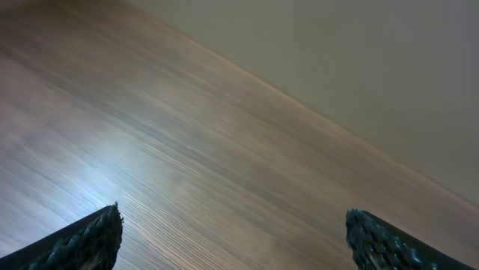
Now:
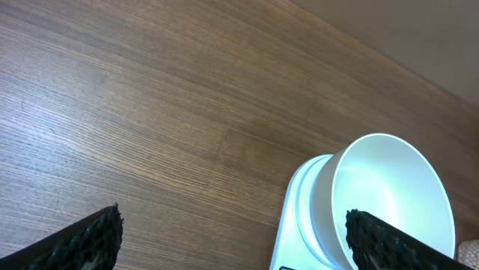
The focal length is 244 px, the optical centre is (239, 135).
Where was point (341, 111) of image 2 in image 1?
hidden
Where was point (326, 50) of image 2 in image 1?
[375, 174]
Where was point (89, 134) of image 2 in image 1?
[158, 225]
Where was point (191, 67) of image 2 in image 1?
[250, 177]
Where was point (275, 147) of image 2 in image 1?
[320, 267]
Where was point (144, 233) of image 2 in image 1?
out of view
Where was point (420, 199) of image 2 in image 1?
out of view
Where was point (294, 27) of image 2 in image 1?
[344, 150]
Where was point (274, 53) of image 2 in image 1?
[324, 172]
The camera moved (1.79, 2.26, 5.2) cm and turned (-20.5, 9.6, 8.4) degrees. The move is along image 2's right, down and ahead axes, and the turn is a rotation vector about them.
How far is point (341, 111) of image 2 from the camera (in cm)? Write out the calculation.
Same point in image 1: hidden, so can't triangulate
Estimated depth: about 40.8 cm
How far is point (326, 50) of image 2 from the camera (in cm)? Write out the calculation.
Same point in image 1: (375, 174)
Lens distortion: small
With the camera's turn undone = (375, 174) rotated by (20.5, -9.6, -8.4) degrees = (325, 70)
Parallax in y = 70 - 50 = 20 px
Pixels from centre = 70 - 135 = -65 px
Depth = (focal length * move down - pixels from centre * move ahead) / parallax = (244 * 2.26 - (-65) * 5.2) / 20 = (551.44 - (-338)) / 20 = 889.44 / 20 = 44.5 cm
